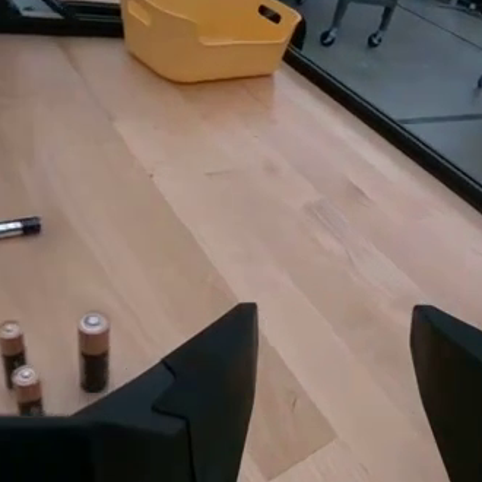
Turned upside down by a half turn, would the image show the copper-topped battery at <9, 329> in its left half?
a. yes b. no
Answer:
b
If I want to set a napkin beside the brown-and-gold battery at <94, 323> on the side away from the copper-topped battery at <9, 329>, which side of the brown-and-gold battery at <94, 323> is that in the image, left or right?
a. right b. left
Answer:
a
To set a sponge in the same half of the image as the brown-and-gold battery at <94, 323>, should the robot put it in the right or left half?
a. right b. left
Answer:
b
